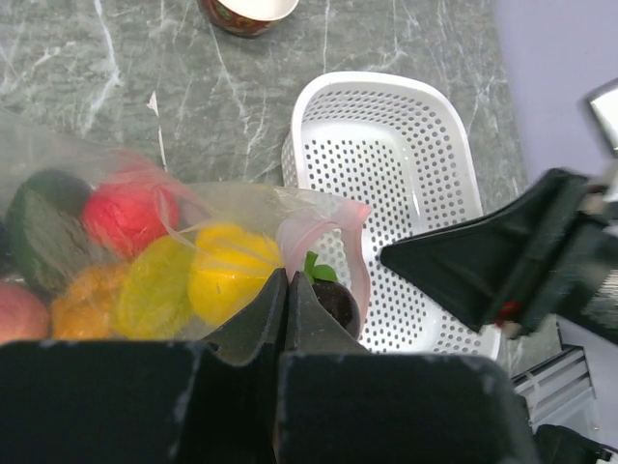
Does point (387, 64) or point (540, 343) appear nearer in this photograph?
point (387, 64)

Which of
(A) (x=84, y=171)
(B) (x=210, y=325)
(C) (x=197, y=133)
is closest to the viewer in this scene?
(B) (x=210, y=325)

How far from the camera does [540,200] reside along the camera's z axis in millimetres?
199

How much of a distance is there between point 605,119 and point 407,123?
28.7 centimetres

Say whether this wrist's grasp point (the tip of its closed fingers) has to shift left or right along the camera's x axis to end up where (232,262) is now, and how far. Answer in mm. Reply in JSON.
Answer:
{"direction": "left", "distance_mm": 42}

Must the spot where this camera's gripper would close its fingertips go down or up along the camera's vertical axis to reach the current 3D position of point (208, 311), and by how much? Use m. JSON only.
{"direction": "down", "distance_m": 0.033}

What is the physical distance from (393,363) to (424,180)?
50.1 cm

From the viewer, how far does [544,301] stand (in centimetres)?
20.0

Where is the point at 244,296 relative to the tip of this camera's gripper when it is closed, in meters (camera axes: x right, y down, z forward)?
(-0.033, 0.021, 0.088)

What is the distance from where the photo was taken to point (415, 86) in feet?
1.403

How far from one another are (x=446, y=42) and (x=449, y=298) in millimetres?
524

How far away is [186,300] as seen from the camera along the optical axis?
25.5 cm

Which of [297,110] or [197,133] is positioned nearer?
[297,110]

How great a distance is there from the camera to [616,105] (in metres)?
0.205

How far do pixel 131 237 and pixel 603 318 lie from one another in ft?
0.979

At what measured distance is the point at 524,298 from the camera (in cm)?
21.2

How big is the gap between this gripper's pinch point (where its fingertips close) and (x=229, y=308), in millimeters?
105

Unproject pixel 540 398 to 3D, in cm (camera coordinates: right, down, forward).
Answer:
(37.2, 26.2, 59.7)

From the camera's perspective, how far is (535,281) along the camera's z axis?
0.682ft

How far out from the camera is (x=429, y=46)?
57.9 cm

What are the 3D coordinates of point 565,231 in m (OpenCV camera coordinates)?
(0.137, -0.002, 0.199)

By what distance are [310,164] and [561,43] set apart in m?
0.513

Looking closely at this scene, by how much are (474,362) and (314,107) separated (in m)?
0.402

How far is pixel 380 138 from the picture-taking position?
1.649 ft

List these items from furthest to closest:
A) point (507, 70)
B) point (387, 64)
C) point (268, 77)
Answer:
point (507, 70)
point (387, 64)
point (268, 77)

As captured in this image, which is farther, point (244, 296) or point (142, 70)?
point (142, 70)

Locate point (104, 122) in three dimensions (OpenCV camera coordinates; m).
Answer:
(-0.192, -0.106, 0.354)
